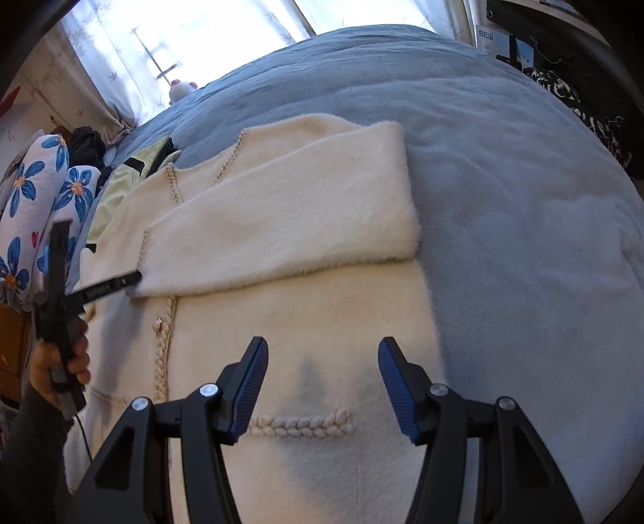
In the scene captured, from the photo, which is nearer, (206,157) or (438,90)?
(438,90)

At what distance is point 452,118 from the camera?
259 mm

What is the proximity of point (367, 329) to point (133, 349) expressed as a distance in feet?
0.902

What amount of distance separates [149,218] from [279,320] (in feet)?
1.109

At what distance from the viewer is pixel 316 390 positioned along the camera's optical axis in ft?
0.516

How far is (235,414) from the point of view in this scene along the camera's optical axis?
2.68 inches

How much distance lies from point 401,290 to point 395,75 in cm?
44.6

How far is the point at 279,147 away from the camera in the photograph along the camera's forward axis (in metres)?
0.307

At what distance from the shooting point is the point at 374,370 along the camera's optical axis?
0.155 meters

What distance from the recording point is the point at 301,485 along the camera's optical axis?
12.1cm

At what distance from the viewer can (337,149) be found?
259 millimetres

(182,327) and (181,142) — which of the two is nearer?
(182,327)

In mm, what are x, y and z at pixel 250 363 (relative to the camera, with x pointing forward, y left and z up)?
(94, 30, -36)

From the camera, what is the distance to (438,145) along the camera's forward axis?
24.3cm

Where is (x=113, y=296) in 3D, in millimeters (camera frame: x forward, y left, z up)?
(288, 336, -32)

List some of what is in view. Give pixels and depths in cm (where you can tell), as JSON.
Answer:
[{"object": "blue bed", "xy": [503, 161], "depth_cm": 20.7}, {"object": "bright window", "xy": [181, 48]}]

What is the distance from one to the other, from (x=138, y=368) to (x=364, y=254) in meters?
0.272

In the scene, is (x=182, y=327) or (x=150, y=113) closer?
(x=182, y=327)
